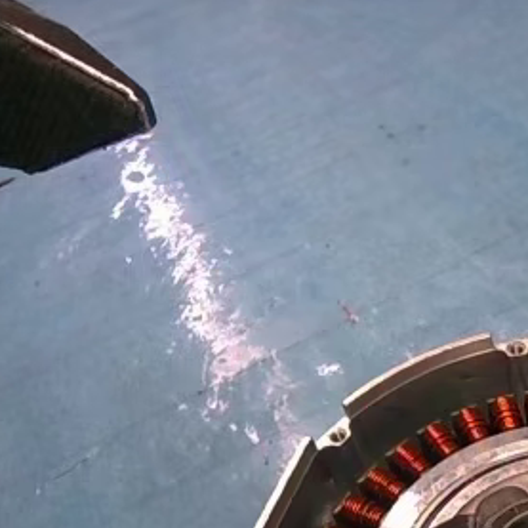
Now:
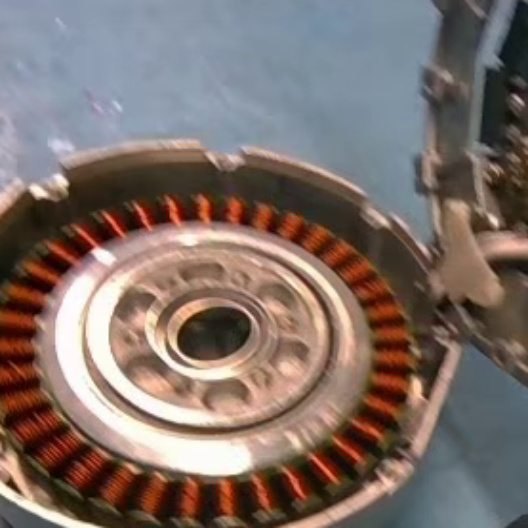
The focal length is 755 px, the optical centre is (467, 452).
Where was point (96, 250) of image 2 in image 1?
[400, 499]
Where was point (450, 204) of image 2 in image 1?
out of view
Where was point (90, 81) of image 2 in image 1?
[344, 292]
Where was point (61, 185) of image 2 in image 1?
[344, 426]
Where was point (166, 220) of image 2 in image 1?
[469, 440]
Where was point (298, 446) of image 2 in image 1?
out of view
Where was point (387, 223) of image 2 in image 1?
out of view
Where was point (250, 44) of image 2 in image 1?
[492, 205]
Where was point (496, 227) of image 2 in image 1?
out of view
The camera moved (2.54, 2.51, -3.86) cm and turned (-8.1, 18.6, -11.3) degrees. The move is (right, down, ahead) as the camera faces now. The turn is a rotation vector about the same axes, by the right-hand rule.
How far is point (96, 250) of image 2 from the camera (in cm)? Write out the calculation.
In image 1: (400, 499)
Lens distortion: small
Corrected for the turn = (400, 499) rotated by (8.1, -18.6, 11.3) degrees = (139, 350)
Disparity in y = 350 - 250 = 100 px
Pixels from centre = 350 - 452 = -102 px
Depth = (focal length * move down - pixels from centre * move ahead) / disparity = (755 * 2.51 - (-102) * (-3.86)) / 100 = (1895.05 - 393.72) / 100 = 1501.33 / 100 = 15.0 cm
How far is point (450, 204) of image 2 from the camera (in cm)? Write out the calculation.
In image 1: out of view, so can't triangulate
Depth: about 15.3 cm
